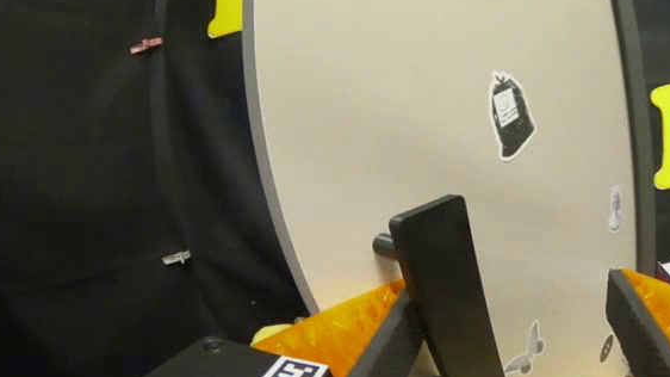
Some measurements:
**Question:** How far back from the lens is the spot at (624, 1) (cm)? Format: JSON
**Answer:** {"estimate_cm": 24.3}

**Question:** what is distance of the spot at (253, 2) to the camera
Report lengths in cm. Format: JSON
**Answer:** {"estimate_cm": 11.8}

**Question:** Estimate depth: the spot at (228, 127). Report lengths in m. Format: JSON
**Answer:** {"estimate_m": 0.993}

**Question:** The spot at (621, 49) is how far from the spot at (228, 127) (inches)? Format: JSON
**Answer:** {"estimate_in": 35.8}

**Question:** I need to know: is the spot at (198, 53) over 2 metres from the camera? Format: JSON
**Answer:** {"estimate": false}

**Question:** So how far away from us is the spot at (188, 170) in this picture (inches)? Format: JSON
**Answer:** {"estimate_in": 42.0}

